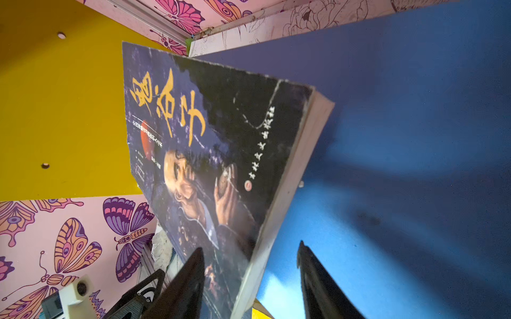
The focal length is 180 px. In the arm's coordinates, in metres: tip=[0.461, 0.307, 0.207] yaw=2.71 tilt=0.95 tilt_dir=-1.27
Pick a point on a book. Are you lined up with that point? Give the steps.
Book: pixel (224, 126)
Going straight down, the gripper lands at: (248, 258)
Error right in the picture ≈ 0.002 m
Error up in the picture ≈ 0.062 m
Picture right, in the arm's axes = (cos(yaw), sin(yaw)) = (cos(2.71), sin(2.71)) = (-0.908, 0.418)
Picture up, in the arm's axes = (-sin(yaw), cos(yaw)) = (-0.418, -0.908)
Move = error right × picture right + error up × picture up = 0.002 × (-0.908, 0.418) + 0.062 × (-0.418, -0.908) = (-0.028, -0.055) m
Target = tip + move = (0.461, 0.307) + (-0.028, -0.055) = (0.433, 0.252) m
Distance to move = √((-0.028)² + (-0.055)²) = 0.062 m
Lined up (within 0.02 m)? 0.062 ≥ 0.02, so no
